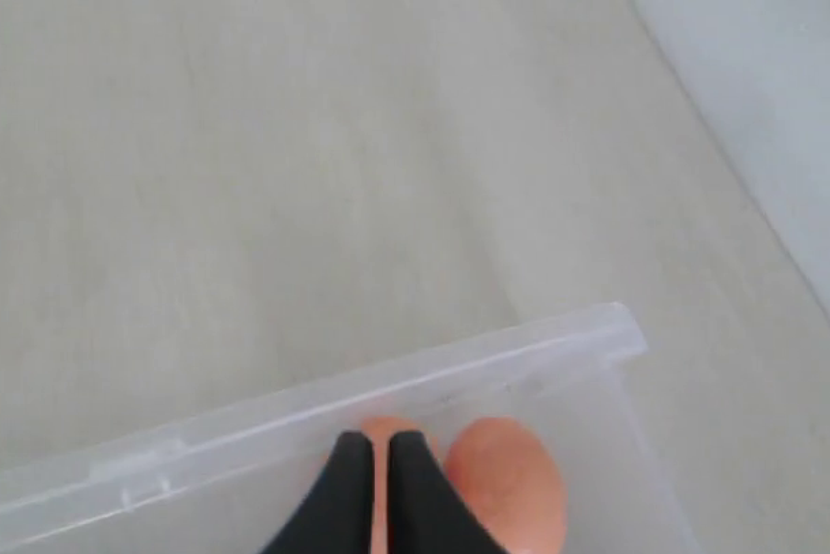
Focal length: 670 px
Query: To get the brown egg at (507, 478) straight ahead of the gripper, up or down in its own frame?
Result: Down.
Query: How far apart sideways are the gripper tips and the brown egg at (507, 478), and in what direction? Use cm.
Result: Right by 4.1 centimeters.
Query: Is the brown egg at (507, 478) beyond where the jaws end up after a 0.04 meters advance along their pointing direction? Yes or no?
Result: Yes.
